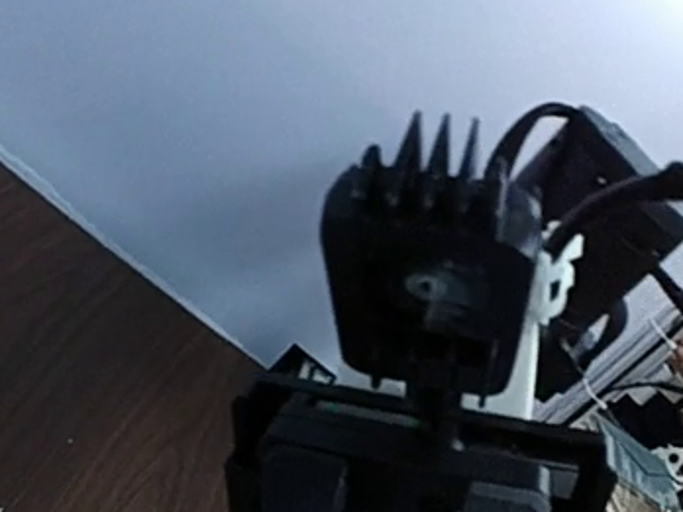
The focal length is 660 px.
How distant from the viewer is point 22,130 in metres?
0.747

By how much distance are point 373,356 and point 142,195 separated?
0.670m

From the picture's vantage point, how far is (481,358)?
136 millimetres

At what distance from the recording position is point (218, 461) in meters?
0.594

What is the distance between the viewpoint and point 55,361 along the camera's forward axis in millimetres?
549

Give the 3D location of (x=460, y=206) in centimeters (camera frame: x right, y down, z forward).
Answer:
(1.9, -0.8, 10.7)

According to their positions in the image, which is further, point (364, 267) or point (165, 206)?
point (165, 206)

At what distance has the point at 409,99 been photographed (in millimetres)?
686

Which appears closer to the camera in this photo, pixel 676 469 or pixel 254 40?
pixel 254 40

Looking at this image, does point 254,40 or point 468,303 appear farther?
point 254,40

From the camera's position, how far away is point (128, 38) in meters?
0.694

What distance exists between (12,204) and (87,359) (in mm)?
213

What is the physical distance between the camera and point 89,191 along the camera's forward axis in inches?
30.18

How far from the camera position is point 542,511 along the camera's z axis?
135 millimetres

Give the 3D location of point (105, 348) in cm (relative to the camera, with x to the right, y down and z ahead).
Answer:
(-22.8, 8.8, 60.7)

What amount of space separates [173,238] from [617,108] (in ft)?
1.735

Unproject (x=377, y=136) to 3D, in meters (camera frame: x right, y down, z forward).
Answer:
(0.039, -0.129, 0.705)

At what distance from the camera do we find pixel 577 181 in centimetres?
19.9

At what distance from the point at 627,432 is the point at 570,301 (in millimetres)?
830

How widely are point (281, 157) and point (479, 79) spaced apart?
23.2cm

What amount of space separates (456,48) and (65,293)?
0.471m

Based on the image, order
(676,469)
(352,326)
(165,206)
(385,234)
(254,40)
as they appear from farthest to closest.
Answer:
(676,469) → (165,206) → (254,40) → (352,326) → (385,234)

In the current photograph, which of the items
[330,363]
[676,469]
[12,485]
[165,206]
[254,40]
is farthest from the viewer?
[676,469]
